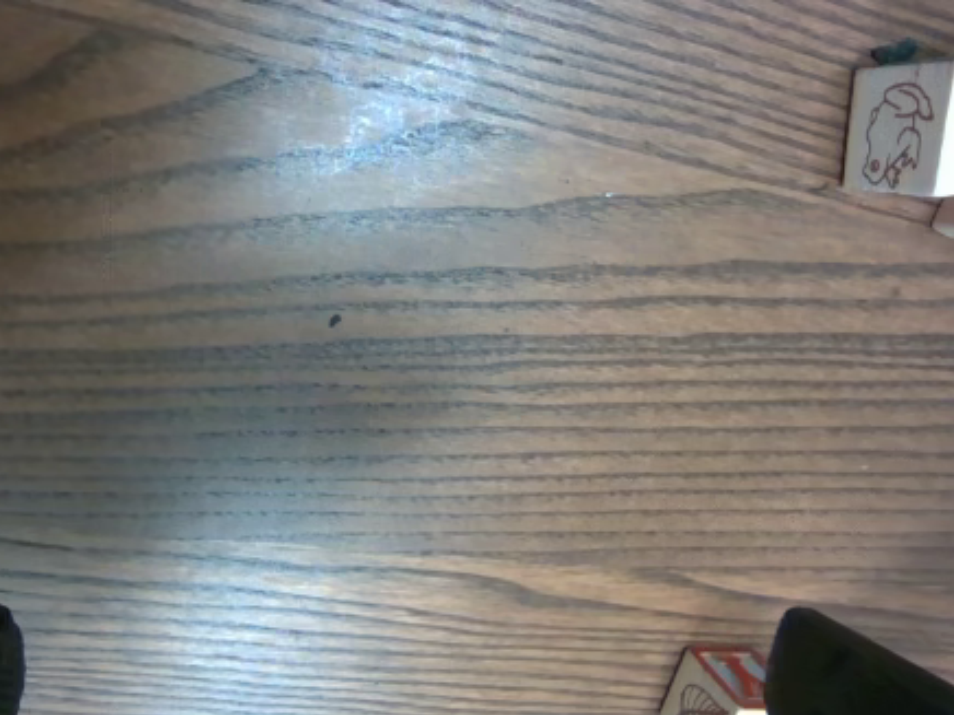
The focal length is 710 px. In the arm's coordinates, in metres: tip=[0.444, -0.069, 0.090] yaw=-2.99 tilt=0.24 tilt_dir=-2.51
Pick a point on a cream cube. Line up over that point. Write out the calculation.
Cream cube: at (952, 121)
Spot straight below the gripper: (299, 402)
Offset right in the picture ≈ 0.147 m
Offset up in the picture ≈ 0.071 m
Picture right, in the arm's axes = (cos(yaw), sin(yaw)) = (cos(-2.99), sin(-2.99)) = (-0.989, -0.151)
Picture up, in the arm's axes = (-sin(yaw), cos(yaw)) = (0.151, -0.989)
Move = offset right × picture right + offset up × picture up = 0.147 × (-0.989, -0.151) + 0.071 × (0.151, -0.989) = (-0.135, -0.092) m
Target = tip + move = (0.444, -0.069) + (-0.135, -0.092) = (0.309, -0.161) m
Distance to move = √((-0.135)² + (-0.092)²) = 0.163 m
Already lined up (within 0.02 m)? 0.163 ≥ 0.02, so no
